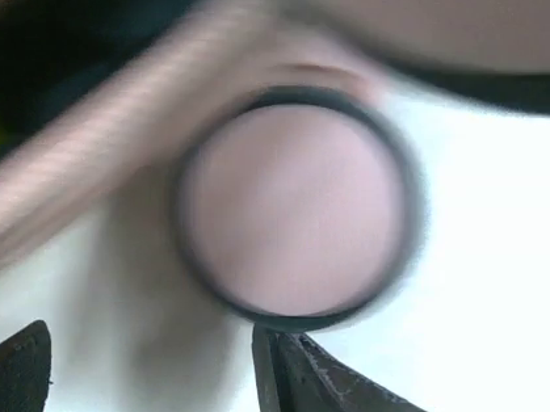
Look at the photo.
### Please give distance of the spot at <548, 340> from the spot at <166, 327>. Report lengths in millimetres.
117 millimetres.

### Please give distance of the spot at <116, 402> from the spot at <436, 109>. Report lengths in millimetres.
132 millimetres.

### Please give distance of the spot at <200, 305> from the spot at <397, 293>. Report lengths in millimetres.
60 millimetres.

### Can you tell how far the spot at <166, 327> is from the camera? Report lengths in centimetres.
16.8 centimetres.

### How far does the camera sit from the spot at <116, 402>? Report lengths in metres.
0.168 metres.

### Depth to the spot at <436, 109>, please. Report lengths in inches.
7.1 inches.

